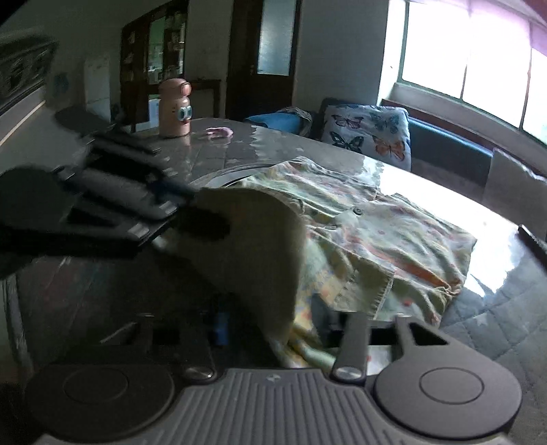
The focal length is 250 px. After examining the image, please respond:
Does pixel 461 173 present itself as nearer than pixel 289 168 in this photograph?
No

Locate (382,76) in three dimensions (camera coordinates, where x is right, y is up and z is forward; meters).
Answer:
(0.842, 1.253, 1.537)

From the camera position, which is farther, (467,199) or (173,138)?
(173,138)

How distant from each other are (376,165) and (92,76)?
187.14 inches

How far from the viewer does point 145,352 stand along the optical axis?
0.061 m

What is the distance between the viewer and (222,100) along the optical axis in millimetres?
2608

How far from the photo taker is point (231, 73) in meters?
2.422

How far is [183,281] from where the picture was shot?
194mm

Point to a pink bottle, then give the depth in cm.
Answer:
[175,108], 51.2 cm

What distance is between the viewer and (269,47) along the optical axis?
7.387 ft

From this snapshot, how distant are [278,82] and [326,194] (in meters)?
2.450

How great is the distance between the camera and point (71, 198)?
89 mm

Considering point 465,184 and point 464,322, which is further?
point 465,184

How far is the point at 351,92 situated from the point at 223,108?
1.564 meters

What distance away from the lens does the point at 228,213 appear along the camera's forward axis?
14.8 centimetres

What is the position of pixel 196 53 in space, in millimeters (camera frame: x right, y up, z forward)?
(-986, 2375, 2520)

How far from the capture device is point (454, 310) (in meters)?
0.191

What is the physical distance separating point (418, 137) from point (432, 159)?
0.178 meters

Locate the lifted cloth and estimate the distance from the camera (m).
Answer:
(253, 240), 0.143 m
